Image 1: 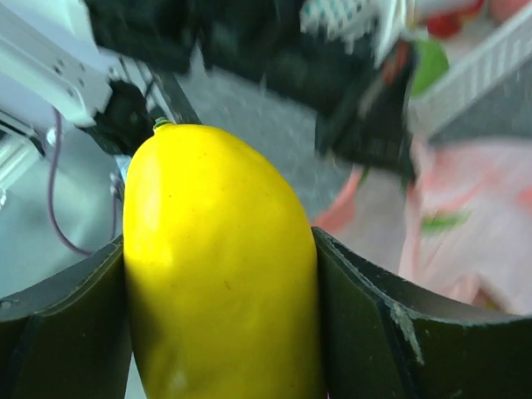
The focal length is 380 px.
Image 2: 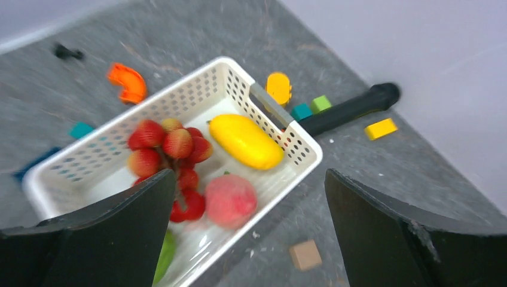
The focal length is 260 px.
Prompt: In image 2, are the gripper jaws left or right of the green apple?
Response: Right.

